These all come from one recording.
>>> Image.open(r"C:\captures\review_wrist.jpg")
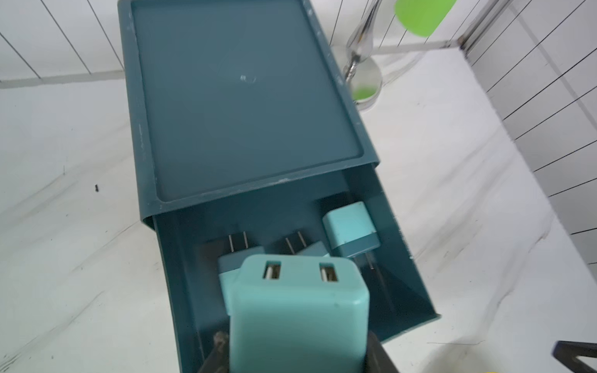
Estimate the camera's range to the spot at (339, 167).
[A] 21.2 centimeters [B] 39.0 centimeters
A
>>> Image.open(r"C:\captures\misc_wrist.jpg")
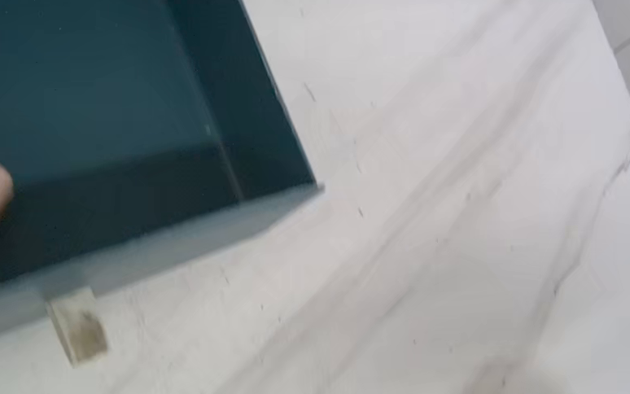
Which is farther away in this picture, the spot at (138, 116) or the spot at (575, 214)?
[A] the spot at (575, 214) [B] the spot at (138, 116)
A
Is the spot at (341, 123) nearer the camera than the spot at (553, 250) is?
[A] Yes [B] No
A
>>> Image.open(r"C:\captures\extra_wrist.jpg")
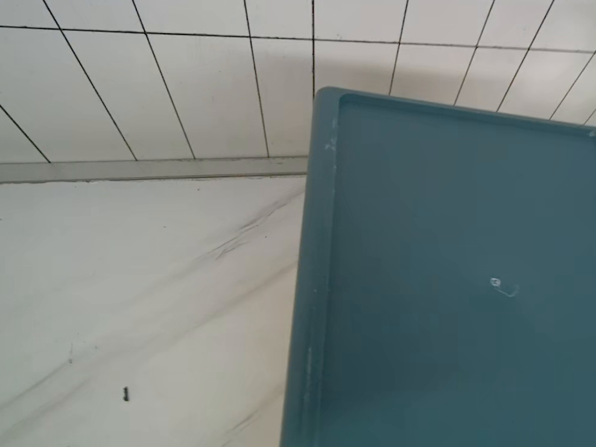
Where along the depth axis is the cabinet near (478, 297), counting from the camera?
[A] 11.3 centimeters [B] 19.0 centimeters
B
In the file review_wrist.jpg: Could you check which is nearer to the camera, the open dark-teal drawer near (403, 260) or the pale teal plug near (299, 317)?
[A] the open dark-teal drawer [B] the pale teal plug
B
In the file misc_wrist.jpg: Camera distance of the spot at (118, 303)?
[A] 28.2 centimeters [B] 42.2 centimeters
A
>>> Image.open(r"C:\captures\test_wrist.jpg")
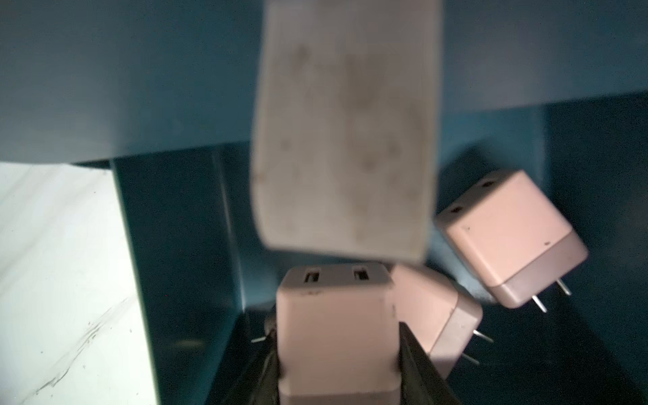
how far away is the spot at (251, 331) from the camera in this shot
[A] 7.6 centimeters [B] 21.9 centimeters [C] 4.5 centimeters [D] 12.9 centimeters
B
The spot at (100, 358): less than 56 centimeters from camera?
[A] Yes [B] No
A
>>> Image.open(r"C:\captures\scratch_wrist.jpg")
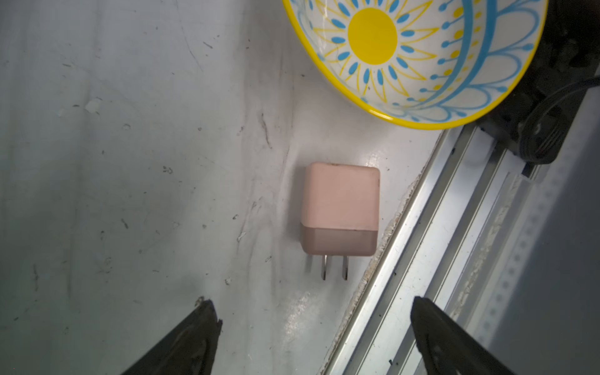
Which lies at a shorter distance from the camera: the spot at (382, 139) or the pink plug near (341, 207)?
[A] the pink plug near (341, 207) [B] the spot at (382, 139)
A
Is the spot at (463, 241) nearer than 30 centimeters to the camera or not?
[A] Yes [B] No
A
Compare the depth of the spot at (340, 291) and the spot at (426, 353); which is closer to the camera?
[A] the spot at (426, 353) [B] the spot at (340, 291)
A
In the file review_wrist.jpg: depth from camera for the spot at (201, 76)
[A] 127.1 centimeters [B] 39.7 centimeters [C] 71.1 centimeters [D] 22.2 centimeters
D
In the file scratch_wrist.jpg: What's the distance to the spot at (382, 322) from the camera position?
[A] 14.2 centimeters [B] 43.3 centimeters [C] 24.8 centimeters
A
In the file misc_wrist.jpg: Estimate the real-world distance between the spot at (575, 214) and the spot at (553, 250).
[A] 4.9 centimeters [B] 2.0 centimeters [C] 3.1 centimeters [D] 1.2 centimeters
A
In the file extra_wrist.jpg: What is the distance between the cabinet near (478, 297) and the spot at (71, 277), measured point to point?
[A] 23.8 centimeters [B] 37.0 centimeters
B
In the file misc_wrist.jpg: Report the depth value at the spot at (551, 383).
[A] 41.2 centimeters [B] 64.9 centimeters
A
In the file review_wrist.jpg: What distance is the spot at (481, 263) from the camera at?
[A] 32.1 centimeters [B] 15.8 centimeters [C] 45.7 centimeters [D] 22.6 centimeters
C
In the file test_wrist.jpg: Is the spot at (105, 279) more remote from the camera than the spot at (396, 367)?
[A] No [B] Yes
B
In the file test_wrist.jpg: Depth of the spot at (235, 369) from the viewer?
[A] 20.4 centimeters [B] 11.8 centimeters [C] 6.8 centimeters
A
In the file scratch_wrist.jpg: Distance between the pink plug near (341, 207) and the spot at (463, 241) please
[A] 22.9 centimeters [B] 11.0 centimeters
B
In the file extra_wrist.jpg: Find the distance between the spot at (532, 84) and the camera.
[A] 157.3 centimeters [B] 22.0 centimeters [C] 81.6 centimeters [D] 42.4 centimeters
D
